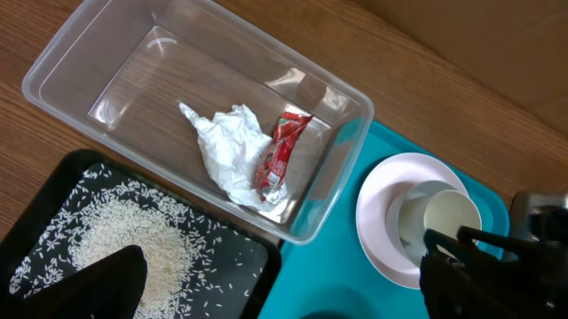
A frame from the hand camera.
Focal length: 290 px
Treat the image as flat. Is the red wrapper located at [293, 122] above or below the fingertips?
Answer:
above
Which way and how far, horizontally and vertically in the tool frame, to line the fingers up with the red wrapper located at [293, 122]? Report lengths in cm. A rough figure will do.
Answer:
1 right / 6 down
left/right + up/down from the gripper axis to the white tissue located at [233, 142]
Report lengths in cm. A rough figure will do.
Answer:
6 left / 6 down
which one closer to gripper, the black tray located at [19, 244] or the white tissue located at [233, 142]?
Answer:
white tissue
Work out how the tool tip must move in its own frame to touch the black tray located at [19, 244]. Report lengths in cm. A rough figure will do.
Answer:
29 left / 15 down / 17 forward
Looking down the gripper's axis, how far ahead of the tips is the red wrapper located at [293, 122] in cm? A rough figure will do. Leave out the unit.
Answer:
31
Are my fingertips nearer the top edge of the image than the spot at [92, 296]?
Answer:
yes
